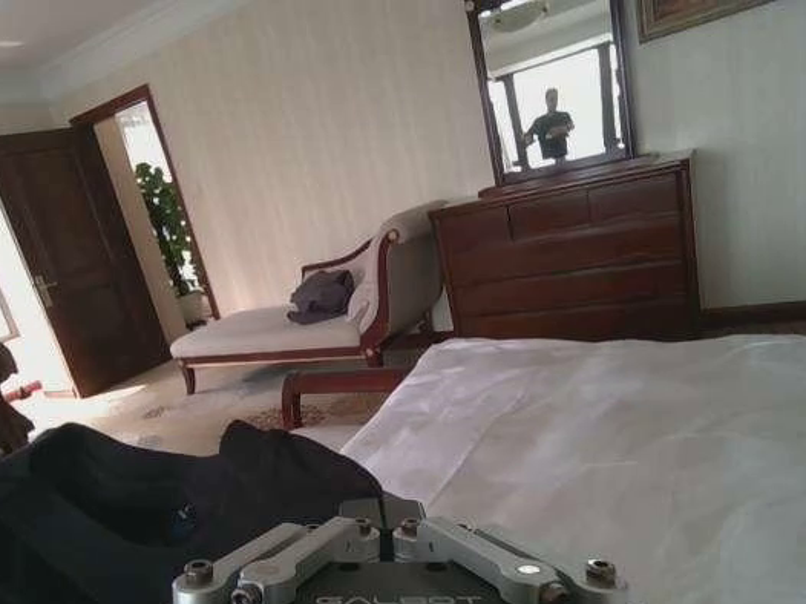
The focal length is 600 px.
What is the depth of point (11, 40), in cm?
386.6
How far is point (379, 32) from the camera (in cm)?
330.4
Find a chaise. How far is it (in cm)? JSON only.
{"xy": [394, 267], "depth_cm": 302.3}
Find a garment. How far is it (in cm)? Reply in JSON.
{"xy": [555, 146], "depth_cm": 304.3}
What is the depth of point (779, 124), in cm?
260.3
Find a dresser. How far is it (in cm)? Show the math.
Location: (575, 253)
Edges: (441, 260), (694, 245)
Size in pixels = √((694 − 441)² + (260 − 245)²) = 253 px
Actual size ≈ 113.3 cm
Depth = focal length × actual size / size in pixels = 600 × 113.3 / 253 = 268.7 cm
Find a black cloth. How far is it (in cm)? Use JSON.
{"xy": [322, 295], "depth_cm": 350.6}
